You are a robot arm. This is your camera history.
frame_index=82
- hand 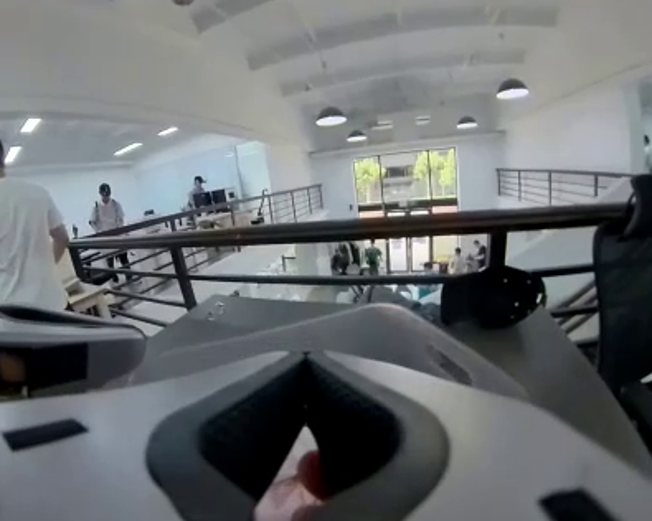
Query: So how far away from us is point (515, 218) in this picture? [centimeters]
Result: In this image, the depth of point (515, 218) is roughly 72 cm.
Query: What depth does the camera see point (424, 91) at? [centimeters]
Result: The z-distance from the camera to point (424, 91) is 491 cm.
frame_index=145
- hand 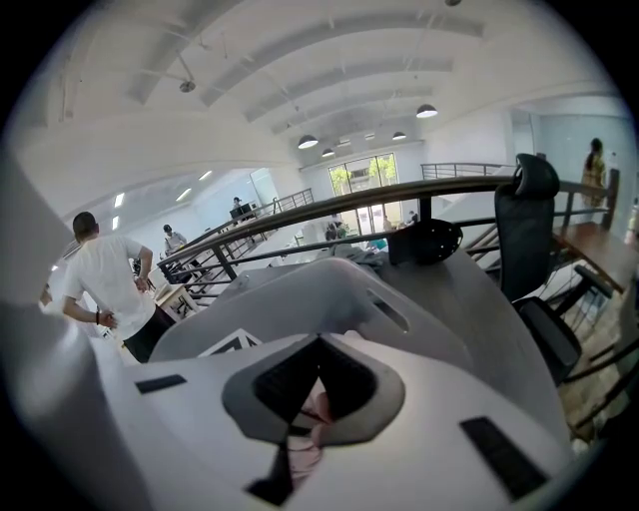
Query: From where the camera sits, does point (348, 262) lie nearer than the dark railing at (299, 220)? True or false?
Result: True
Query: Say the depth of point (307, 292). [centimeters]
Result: From the lens, point (307, 292) is about 25 cm away.
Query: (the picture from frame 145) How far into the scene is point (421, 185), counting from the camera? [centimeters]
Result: From where the picture was taken, point (421, 185) is about 57 cm away.
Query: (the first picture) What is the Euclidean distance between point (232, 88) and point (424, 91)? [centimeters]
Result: Measured in 3D, the distance from point (232, 88) to point (424, 91) is 447 cm.
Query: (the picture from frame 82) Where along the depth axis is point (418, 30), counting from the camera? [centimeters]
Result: From the lens, point (418, 30) is about 286 cm away.
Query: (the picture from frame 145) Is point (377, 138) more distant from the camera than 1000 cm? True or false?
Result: False
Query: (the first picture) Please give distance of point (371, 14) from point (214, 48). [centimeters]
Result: The straight-line distance between point (371, 14) and point (214, 48) is 259 cm.
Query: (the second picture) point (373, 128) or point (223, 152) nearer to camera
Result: Looking at point (373, 128) and point (223, 152), what sits nearer the lens is point (223, 152).
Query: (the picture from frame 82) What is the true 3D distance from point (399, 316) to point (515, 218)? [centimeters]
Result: The distance of point (399, 316) from point (515, 218) is about 68 cm.
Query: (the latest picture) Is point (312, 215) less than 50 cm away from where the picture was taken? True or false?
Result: False
